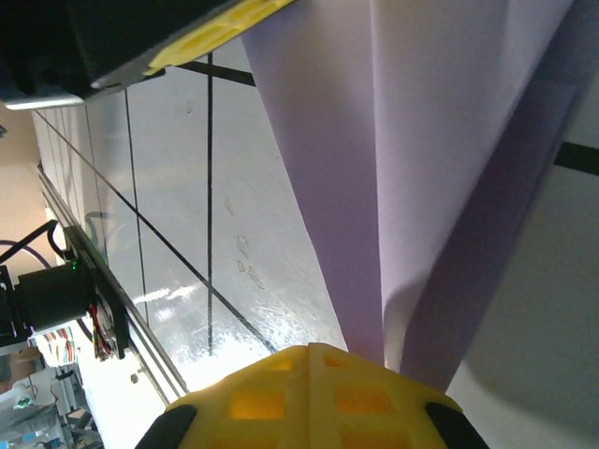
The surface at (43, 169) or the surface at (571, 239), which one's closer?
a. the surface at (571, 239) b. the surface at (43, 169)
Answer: a
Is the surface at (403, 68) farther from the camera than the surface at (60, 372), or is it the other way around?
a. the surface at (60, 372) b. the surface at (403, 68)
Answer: a
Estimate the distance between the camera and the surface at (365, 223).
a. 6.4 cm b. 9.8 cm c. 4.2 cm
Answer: b
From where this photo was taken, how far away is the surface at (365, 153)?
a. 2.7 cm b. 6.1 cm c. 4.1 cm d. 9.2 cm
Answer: d
